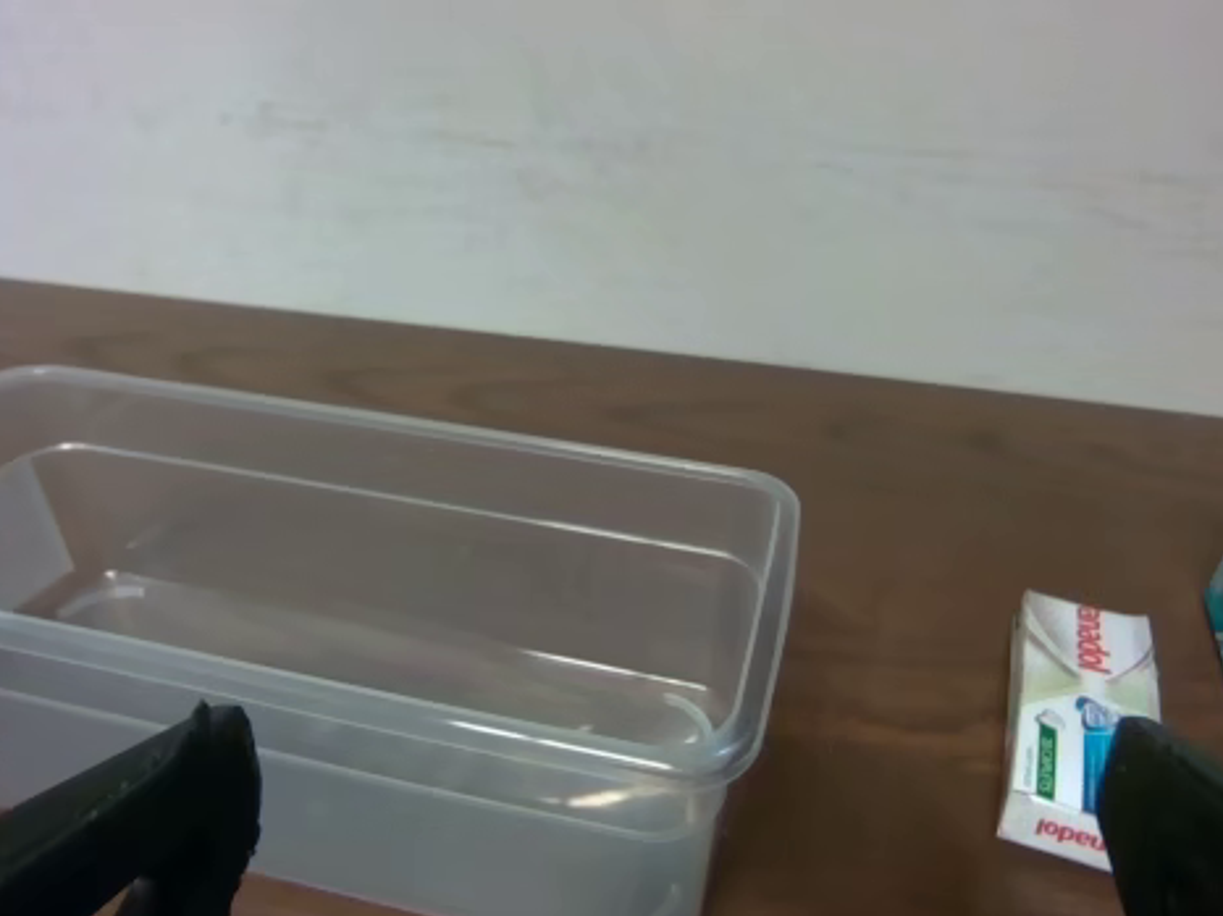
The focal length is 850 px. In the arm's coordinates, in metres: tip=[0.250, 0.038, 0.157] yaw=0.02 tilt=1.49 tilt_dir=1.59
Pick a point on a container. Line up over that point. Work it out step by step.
Container: pixel (478, 604)
Where the gripper would land: below the picture
Error right in the picture ~ -0.083 m
Error up in the picture ~ 0.211 m
Picture right, in the arm's axes = (cos(yaw), sin(yaw)) = (cos(0.02), sin(0.02)) = (1.000, 0.020)
Picture up, in the arm's axes = (-sin(yaw), cos(yaw)) = (-0.020, 1.000)
Move = error right * picture right + error up * picture up = -0.083 * (1.000, 0.020) + 0.211 * (-0.020, 1.000) = (-0.087, 0.209) m
Target = tip + move = (0.250, 0.038) + (-0.087, 0.209) = (0.163, 0.247) m
Distance to move = sqrt((-0.087)**2 + 0.209**2) = 0.226 m
Lined up already (within 0.02 m)? 0.226 >= 0.02, so no
